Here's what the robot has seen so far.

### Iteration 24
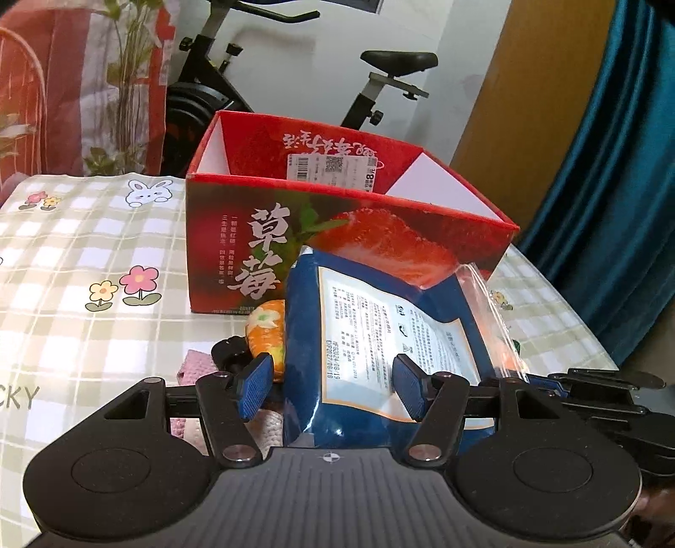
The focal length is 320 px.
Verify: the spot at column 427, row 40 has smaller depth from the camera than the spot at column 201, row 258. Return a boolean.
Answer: false
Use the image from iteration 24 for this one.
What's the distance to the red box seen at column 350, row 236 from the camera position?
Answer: 9.5 inches

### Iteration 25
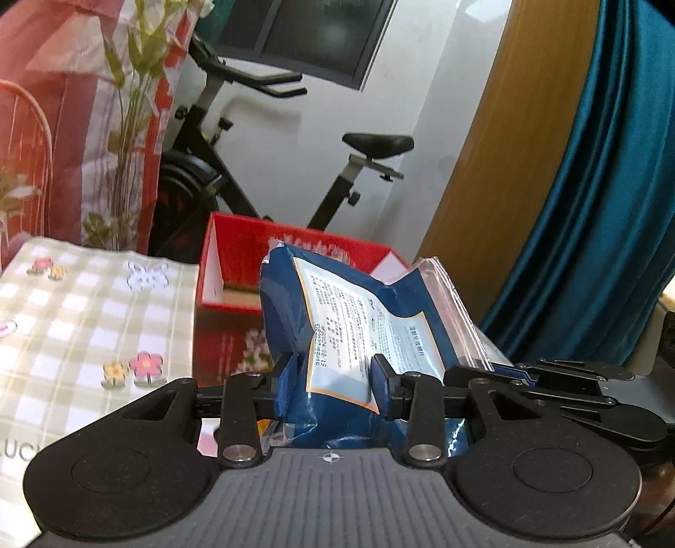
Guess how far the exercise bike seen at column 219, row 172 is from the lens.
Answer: 40.6 inches
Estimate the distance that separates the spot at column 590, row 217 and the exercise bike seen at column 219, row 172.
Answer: 47.9 inches

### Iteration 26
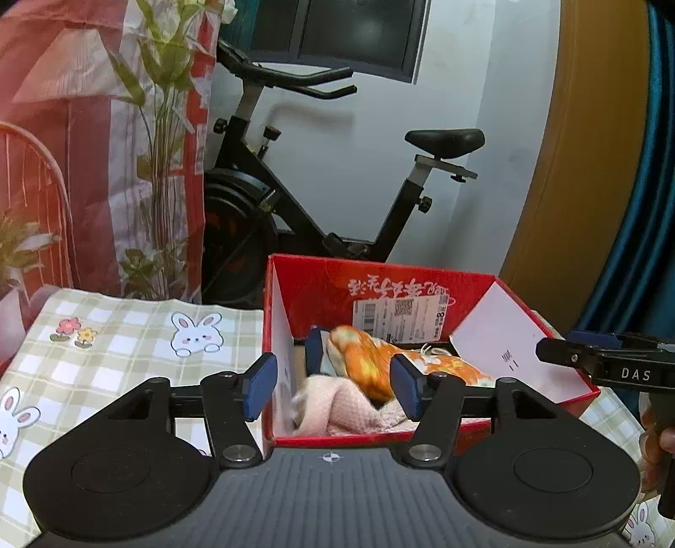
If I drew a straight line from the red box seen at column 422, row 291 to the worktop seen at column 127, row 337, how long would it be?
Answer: 15.5 inches
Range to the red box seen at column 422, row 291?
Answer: 15.4 inches
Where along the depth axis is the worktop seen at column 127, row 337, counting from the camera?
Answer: 13.9 inches
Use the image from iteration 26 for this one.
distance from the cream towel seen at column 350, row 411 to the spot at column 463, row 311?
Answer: 11.3 inches
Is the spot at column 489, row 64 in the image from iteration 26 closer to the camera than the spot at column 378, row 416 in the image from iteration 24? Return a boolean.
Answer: false
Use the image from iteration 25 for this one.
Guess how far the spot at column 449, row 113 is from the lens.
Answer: 38.0 inches
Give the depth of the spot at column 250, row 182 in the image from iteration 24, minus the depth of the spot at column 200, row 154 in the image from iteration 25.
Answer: -31.0 inches
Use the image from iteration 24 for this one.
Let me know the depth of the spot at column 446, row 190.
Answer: 14.9 inches
